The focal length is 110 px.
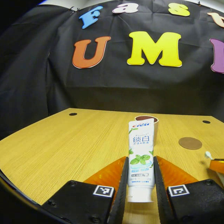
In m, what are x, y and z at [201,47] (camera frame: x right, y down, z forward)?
(0.542, -0.508, 0.434)

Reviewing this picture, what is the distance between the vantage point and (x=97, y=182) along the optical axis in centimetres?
8.5

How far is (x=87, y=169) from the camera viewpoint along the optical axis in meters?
0.25

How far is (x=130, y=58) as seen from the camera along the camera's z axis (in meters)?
0.62

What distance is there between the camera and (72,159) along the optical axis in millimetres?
281

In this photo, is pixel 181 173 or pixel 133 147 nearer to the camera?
pixel 181 173

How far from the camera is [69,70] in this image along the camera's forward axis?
0.74 meters

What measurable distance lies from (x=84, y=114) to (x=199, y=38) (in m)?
0.98

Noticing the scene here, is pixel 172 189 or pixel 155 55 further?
pixel 155 55

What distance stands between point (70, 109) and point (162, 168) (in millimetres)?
800

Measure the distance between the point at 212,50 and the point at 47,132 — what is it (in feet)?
3.62

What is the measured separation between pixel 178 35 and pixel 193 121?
65.1 cm

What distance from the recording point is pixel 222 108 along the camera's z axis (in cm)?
46.6

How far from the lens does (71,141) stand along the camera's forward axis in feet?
1.24

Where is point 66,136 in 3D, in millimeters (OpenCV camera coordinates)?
(-185, 107, 407)

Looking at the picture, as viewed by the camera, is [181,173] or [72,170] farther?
[72,170]

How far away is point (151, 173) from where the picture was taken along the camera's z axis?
9.8 cm
